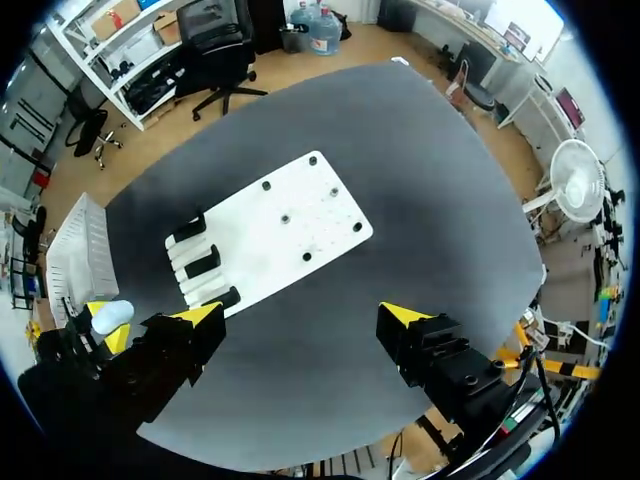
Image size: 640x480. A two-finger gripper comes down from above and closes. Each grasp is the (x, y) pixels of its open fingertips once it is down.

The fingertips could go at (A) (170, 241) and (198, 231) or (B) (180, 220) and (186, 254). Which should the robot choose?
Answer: B

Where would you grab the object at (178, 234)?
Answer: [[190, 218], [198, 240]]

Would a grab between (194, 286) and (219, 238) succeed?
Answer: Yes

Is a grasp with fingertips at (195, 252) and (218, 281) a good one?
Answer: Yes

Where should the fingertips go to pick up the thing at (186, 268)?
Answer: [[202, 251], [214, 277]]

